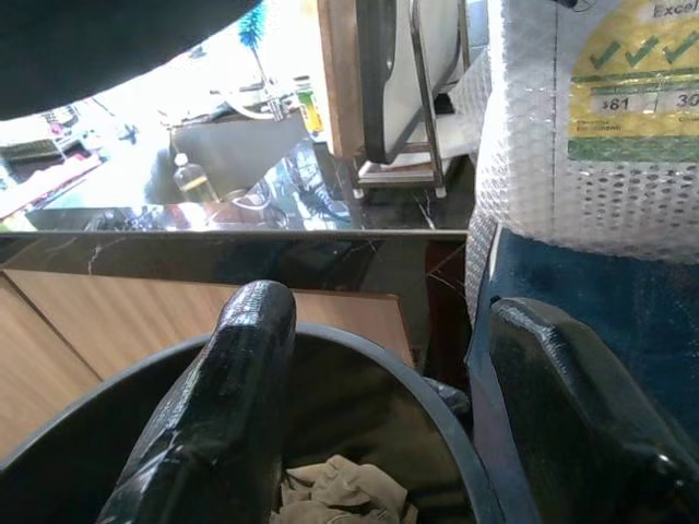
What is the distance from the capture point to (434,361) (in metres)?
0.587

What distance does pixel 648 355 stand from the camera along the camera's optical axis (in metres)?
0.297

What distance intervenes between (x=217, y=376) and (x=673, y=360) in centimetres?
32.6

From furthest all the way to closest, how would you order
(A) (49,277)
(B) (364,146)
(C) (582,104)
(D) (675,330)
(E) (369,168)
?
(A) (49,277) → (E) (369,168) → (B) (364,146) → (D) (675,330) → (C) (582,104)

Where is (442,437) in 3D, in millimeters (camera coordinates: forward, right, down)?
(198, 40, 78)

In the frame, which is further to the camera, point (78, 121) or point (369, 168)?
point (78, 121)

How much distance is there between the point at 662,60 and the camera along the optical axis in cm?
18.6

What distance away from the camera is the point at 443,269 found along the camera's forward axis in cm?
47.7

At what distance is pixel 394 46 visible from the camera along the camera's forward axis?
383mm

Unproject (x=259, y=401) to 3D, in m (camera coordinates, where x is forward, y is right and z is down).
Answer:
(0.066, -0.014, 0.020)

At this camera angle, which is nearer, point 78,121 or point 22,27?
point 22,27

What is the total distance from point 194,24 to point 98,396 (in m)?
0.249

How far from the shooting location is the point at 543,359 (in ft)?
0.244

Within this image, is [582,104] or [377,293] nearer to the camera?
[582,104]

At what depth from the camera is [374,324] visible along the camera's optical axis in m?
0.587

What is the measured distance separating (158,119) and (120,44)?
1124mm

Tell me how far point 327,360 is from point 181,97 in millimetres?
991

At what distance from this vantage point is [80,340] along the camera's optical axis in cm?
99.8

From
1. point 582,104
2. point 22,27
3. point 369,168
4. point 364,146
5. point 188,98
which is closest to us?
point 22,27

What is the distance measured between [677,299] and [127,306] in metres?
0.864

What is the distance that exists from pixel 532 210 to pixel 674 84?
10.0 cm

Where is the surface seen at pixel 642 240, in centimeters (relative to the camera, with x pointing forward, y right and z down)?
(24.8, 16.4, -1.3)

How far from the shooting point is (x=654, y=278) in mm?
264
